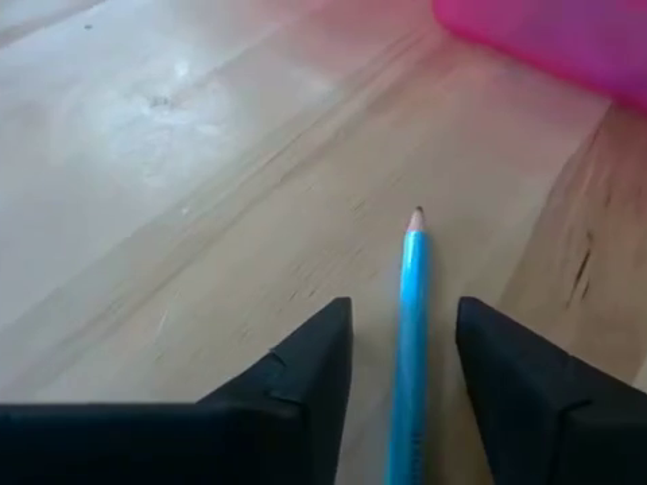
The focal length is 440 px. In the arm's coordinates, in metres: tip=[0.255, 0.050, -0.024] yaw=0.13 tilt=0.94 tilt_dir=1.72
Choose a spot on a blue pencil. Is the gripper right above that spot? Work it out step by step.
Blue pencil: at (411, 310)
Going straight down, the gripper lands at: (411, 322)
Offset right in the picture ≈ 0.000 m
Offset up in the picture ≈ 0.000 m
Picture right, in the arm's axes = (cos(yaw), sin(yaw)) = (cos(0.13), sin(0.13)) = (0.992, 0.130)
Picture up, in the arm's axes = (-sin(yaw), cos(yaw)) = (-0.130, 0.992)
Move = offset right × picture right + offset up × picture up = 0.000 × (0.992, 0.130) + 0.000 × (-0.130, 0.992) = (0.000, 0.000) m
Target = tip + move = (0.255, 0.050) + (0.000, 0.000) = (0.255, 0.050) m
Length of the move = √(0.000² + 0.000²) = 0.000 m
Lined up (within 0.02 m)? 0.000 < 0.02, so yes
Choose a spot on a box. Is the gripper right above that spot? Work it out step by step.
Box: at (638, 54)
Going straight down, the gripper lands at: (411, 322)
Offset right in the picture ≈ 0.079 m
Offset up in the picture ≈ 0.086 m
Picture right, in the arm's axes = (cos(yaw), sin(yaw)) = (cos(0.13), sin(0.13)) = (0.992, 0.130)
Picture up, in the arm's axes = (-sin(yaw), cos(yaw)) = (-0.130, 0.992)
Move = offset right × picture right + offset up × picture up = 0.079 × (0.992, 0.130) + 0.086 × (-0.130, 0.992) = (0.067, 0.096) m
Target = tip + move = (0.255, 0.050) + (0.067, 0.096) = (0.322, 0.146) m
Length of the move = √(0.067² + 0.096²) = 0.117 m
Lined up (within 0.02 m)? 0.117 ≥ 0.02, so no
